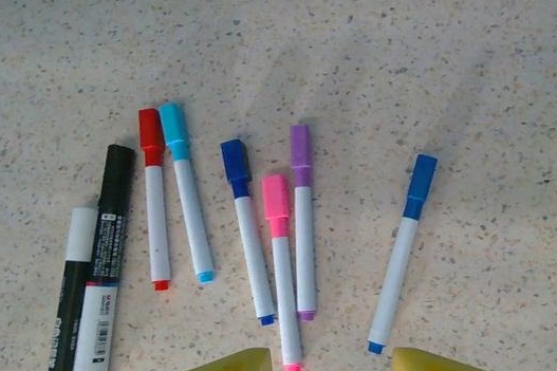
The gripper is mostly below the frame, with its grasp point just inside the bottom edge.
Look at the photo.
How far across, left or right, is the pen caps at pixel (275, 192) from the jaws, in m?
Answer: Approximately 0.029 metres left.
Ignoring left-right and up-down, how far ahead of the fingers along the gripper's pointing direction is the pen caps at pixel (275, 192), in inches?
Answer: About 5.6 inches.
